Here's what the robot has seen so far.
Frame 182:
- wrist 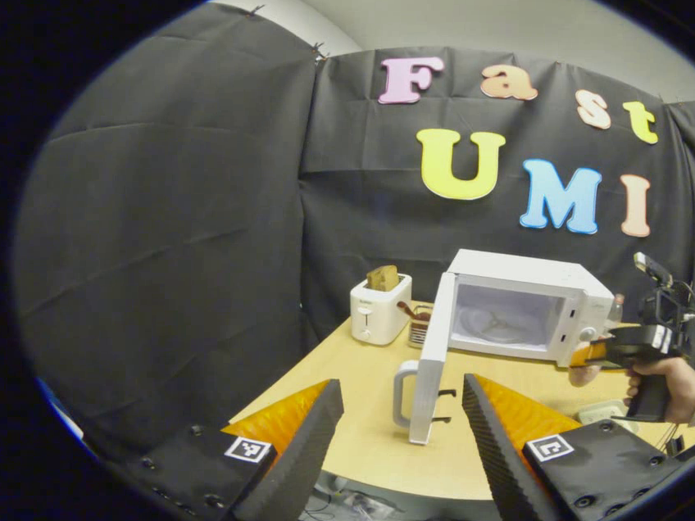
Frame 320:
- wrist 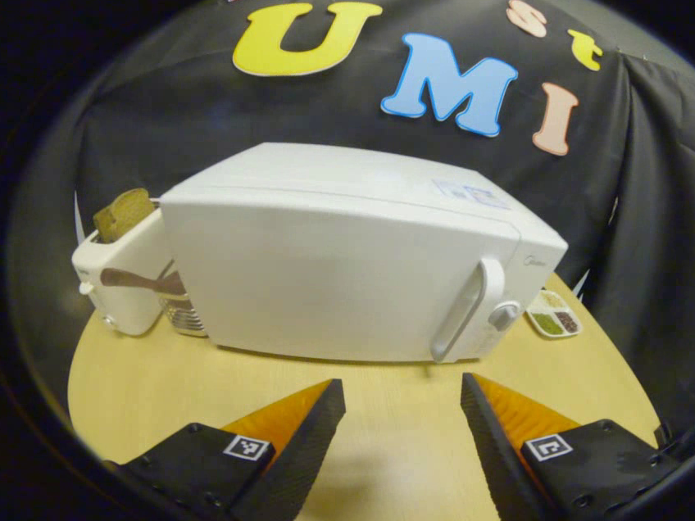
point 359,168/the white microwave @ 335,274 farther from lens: point 359,168
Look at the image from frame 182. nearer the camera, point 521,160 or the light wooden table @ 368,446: the light wooden table @ 368,446
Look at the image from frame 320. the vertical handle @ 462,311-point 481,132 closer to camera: the vertical handle @ 462,311
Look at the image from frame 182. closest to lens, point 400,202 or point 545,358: point 545,358
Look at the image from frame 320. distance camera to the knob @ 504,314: 0.274 m
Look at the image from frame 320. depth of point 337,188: 0.245 m
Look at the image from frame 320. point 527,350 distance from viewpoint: 0.390 m
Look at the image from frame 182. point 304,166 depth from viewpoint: 1.123 m
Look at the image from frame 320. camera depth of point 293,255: 0.242 m
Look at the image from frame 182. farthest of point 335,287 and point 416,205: point 335,287
